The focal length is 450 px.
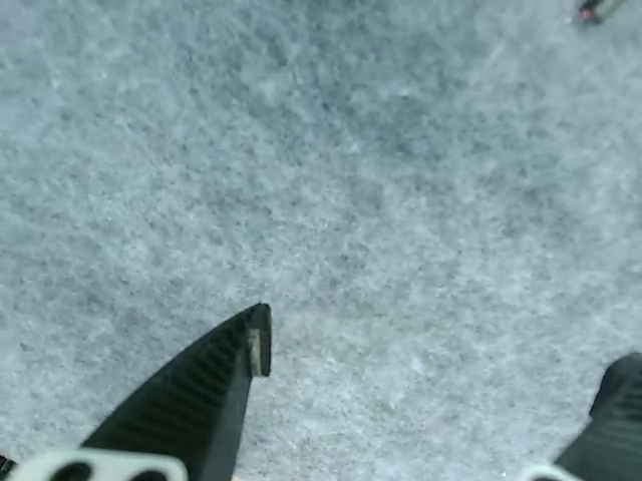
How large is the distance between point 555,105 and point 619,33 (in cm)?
2.1

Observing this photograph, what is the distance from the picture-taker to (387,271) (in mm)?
141

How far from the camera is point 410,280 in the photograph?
0.142m

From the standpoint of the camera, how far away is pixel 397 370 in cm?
16.1

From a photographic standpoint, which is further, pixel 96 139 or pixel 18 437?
pixel 18 437

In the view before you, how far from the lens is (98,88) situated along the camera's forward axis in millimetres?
121

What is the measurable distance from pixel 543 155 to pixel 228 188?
0.087m

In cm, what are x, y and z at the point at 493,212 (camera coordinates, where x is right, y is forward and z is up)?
(5.1, 13.0, 0.7)

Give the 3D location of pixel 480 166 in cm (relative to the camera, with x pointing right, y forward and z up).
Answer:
(4.5, 12.4, 1.9)

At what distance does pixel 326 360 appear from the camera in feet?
0.524

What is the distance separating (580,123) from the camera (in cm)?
11.8

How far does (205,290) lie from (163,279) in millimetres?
14

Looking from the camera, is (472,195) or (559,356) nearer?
(472,195)

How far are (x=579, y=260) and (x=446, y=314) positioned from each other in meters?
0.042

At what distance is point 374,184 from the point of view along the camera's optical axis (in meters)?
0.128

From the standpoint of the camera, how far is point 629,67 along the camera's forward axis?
0.370 ft

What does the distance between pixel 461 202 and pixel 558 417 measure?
0.101m

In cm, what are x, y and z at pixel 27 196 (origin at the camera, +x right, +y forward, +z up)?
(-8.5, 13.5, 1.2)

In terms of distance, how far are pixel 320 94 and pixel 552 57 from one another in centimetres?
5.7

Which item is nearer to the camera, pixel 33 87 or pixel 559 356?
pixel 33 87

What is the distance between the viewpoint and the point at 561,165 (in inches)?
4.84
